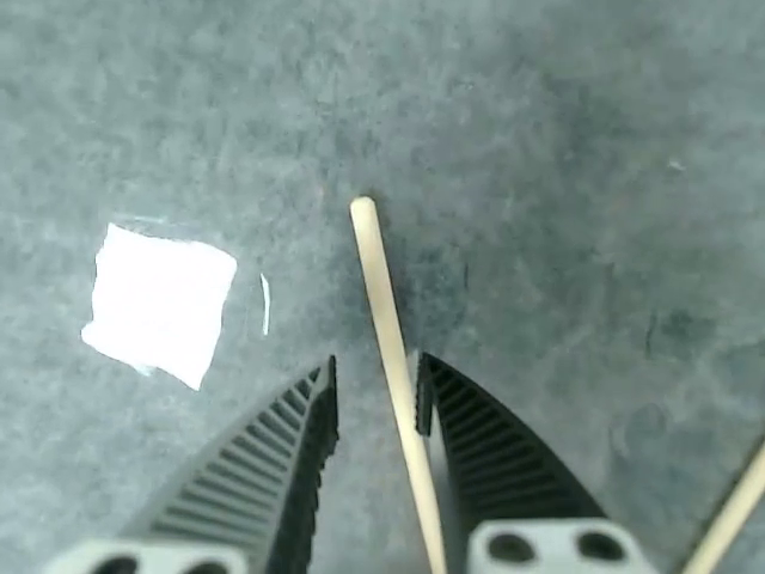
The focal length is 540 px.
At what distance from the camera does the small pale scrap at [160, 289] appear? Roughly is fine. approximately 13 cm
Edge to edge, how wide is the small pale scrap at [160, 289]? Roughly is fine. approximately 3 cm
